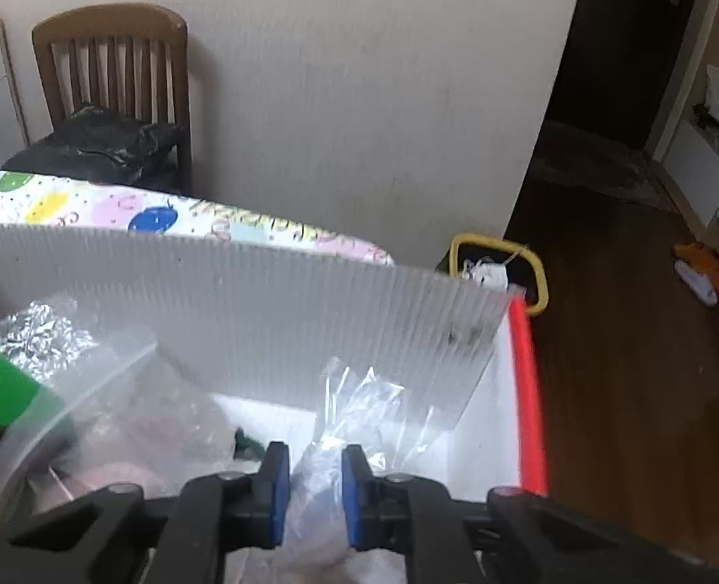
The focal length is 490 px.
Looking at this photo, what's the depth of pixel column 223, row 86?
102.1 centimetres.
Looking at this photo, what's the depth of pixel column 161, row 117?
99.3 centimetres.
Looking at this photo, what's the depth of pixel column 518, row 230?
175.8 centimetres.
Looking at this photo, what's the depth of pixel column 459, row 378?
23.4 centimetres.
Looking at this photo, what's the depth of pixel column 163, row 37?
83.9 centimetres.
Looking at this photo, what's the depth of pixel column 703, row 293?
164.2 centimetres.
